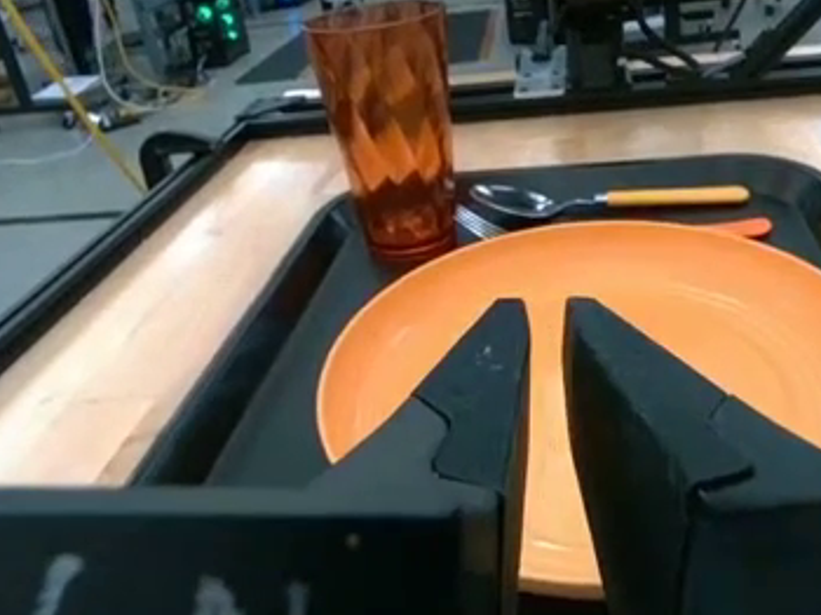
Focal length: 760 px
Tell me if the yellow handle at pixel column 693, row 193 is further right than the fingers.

yes

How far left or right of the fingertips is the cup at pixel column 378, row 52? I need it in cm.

Close to 7.2 cm to the left.

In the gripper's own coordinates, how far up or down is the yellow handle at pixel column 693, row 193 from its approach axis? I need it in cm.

It's 11.1 cm down.

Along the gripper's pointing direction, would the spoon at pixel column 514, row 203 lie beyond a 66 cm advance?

no

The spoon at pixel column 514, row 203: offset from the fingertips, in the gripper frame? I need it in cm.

Move the gripper 1.1 cm to the right, 12.3 cm down and 41.4 cm forward.

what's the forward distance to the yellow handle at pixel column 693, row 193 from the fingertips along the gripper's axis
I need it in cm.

About 39.9 cm along the axis.

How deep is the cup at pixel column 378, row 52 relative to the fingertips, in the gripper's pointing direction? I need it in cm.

About 35.0 cm along the axis.

